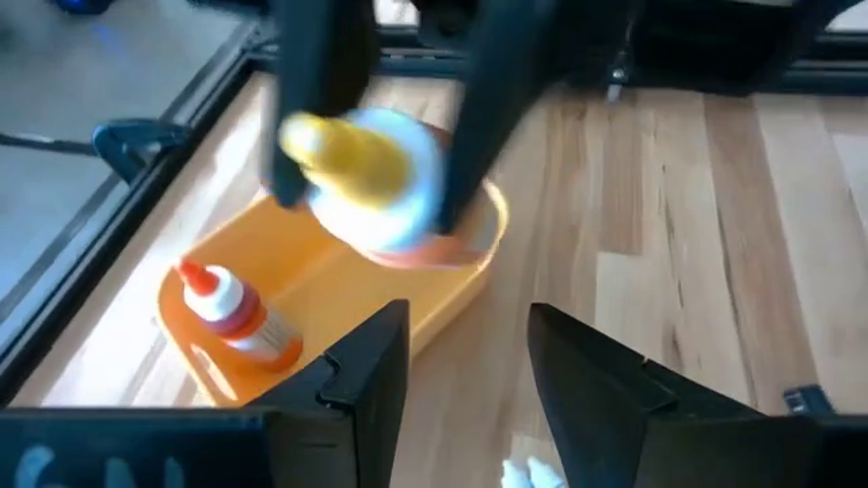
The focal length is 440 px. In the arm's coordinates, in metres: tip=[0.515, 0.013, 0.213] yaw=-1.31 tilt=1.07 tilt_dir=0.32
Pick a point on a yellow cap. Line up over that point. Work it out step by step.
Yellow cap: pixel (350, 160)
Going straight down, the gripper lands at: (477, 324)
Offset right in the image: about -0.019 m
Offset up in the image: about 0.001 m
Image right, in the arm's axes = (cos(yaw), sin(yaw)) = (cos(-1.31), sin(-1.31)) = (0.258, -0.966)
Image up, in the arm's axes = (-sin(yaw), cos(yaw)) = (0.966, 0.258)
Move = offset right * image right + offset up * image up = -0.019 * (0.258, -0.966) + 0.001 * (0.966, 0.258) = (-0.004, 0.019) m
Goal = tip + move = (0.515, 0.013) + (-0.004, 0.019) = (0.511, 0.032) m
Length of the move = sqrt((-0.004)^2 + 0.019^2) = 0.019 m
Lined up already (within 0.02 m)? 0.019 < 0.02, so yes
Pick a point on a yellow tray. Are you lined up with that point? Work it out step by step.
Yellow tray: pixel (327, 289)
Going straight down, the gripper lands at: (477, 324)
Offset right in the image: about -0.120 m
Offset up in the image: about 0.148 m
Image right, in the arm's axes = (cos(yaw), sin(yaw)) = (cos(-1.31), sin(-1.31)) = (0.258, -0.966)
Image up, in the arm's axes = (-sin(yaw), cos(yaw)) = (0.966, 0.258)
Move = offset right * image right + offset up * image up = -0.120 * (0.258, -0.966) + 0.148 * (0.966, 0.258) = (0.112, 0.154) m
Goal = tip + move = (0.515, 0.013) + (0.112, 0.154) = (0.627, 0.167) m
Length of the move = sqrt(0.112^2 + 0.154^2) = 0.190 m
Lined up (within 0.02 m)? 0.190 >= 0.02, so no
